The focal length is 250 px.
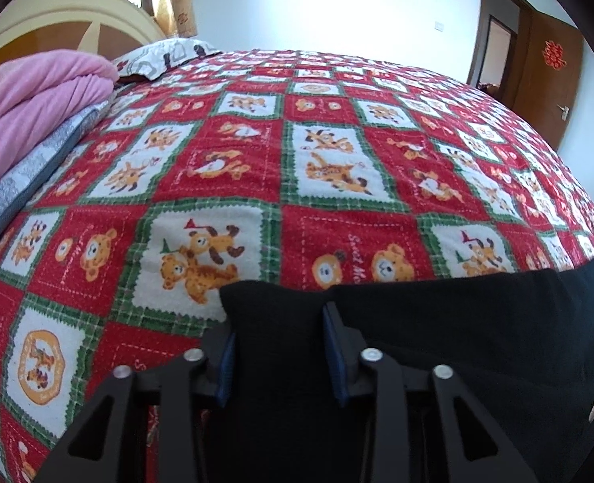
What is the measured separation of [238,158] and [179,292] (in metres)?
0.127

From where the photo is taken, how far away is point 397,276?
5.01 inches

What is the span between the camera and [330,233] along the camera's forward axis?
14.3cm

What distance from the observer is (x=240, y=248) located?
0.129m

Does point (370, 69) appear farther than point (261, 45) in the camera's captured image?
No

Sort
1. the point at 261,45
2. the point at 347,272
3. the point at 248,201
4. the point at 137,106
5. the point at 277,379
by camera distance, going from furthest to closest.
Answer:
the point at 261,45
the point at 137,106
the point at 248,201
the point at 347,272
the point at 277,379

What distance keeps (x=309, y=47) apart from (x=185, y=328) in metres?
2.111

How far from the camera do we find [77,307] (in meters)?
0.096

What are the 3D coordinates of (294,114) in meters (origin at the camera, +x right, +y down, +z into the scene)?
(-0.001, -0.155, 0.270)

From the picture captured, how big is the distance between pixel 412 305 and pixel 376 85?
0.513 m

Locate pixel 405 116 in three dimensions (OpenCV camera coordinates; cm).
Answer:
(16.5, -18.8, 30.8)

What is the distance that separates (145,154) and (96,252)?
0.128 metres

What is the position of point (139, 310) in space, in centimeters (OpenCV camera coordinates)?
(-7.9, 3.5, 10.2)

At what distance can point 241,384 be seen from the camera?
0.261ft

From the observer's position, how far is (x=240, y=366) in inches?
3.32

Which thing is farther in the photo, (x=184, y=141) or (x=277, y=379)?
(x=184, y=141)

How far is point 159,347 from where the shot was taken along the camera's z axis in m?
0.092

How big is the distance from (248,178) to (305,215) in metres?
0.054

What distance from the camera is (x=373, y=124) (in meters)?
0.271

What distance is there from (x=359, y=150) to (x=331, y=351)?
0.633 ft

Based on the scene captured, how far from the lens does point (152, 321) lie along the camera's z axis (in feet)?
0.326

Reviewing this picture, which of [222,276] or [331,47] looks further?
[331,47]

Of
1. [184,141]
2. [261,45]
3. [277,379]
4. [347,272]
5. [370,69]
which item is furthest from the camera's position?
[261,45]
